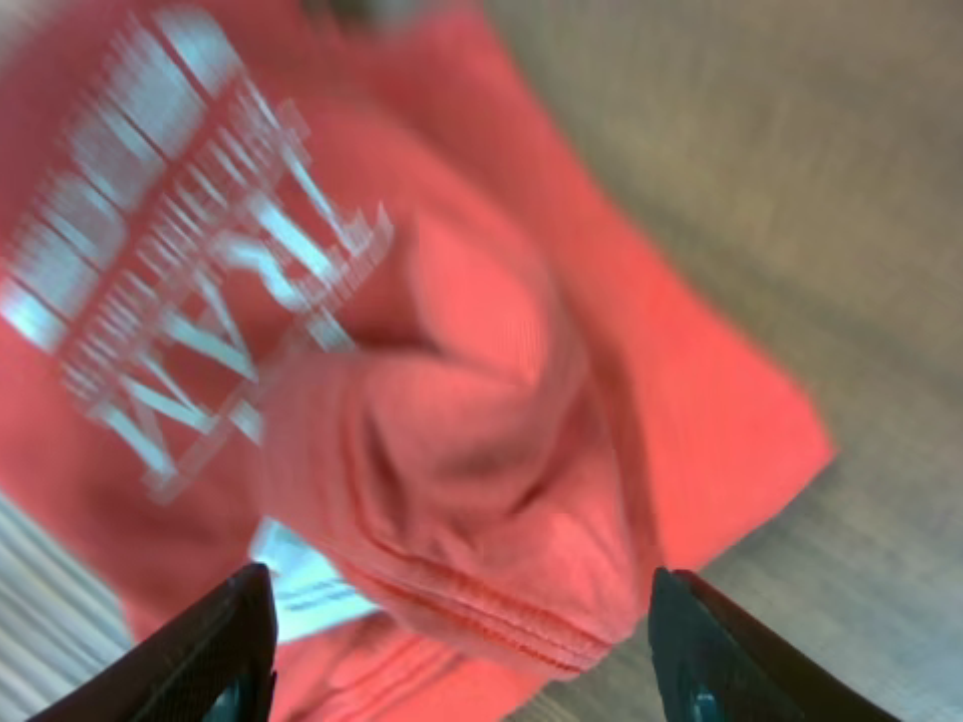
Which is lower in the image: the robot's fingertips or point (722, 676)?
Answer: Point (722, 676)
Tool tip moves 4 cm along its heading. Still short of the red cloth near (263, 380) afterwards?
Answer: Yes
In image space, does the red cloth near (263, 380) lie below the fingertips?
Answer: No
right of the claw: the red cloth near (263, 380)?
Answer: No
